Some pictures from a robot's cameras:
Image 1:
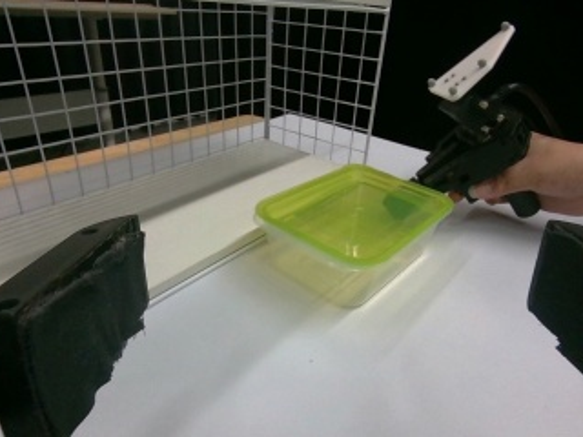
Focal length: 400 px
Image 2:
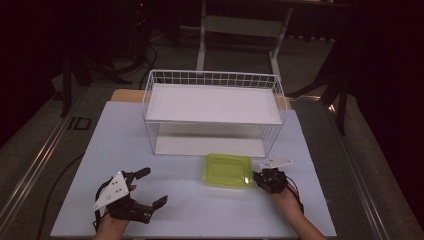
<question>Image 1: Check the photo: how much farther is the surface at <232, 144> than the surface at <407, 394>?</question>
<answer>Taking the surface at <407, 394> as the reference, the surface at <232, 144> is farther away by 326 mm.</answer>
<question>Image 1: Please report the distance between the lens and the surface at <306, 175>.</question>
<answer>The surface at <306, 175> is at a depth of 451 mm.</answer>
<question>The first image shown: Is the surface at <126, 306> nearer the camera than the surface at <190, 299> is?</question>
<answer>Yes</answer>
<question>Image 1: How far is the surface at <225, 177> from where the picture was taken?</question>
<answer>Relative to the camera, the surface at <225, 177> sits at a depth of 428 mm.</answer>
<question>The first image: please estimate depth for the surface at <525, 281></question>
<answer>The surface at <525, 281> has a depth from the camera of 324 mm.</answer>
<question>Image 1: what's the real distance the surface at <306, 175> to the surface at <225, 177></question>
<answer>The surface at <225, 177> lies at a distance from the surface at <306, 175> of about 92 mm.</answer>
